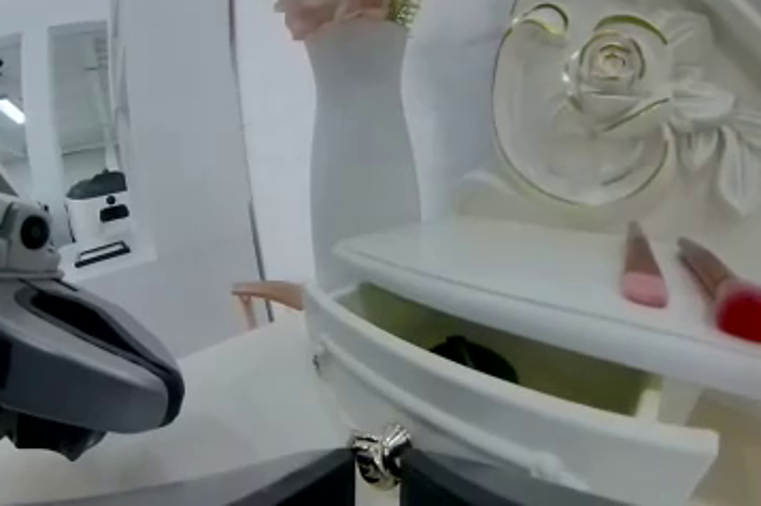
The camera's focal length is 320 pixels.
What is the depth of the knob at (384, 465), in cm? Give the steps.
True span ≈ 1.5 cm
Opposite edges: (378, 437), (390, 487)
Span in the image = sqrt((390 - 378)^2 + (487 - 437)^2) = 51 px
Depth = focal length * true span / span in the image = 320 * 1.5 / 51 = 9.4 cm
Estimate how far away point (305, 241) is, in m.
0.62
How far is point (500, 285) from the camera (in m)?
0.11
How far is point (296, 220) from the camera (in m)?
0.63
